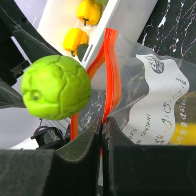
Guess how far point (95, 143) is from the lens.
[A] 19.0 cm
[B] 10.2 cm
[B]

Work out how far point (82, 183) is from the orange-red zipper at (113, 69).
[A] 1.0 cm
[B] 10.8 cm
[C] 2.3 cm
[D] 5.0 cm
[B]

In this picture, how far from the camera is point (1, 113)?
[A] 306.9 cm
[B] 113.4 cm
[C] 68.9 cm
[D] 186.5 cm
[C]

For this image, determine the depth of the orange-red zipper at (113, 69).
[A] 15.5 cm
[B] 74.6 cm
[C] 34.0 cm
[A]

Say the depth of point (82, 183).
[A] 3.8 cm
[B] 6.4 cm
[B]

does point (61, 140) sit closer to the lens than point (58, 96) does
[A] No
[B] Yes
[A]

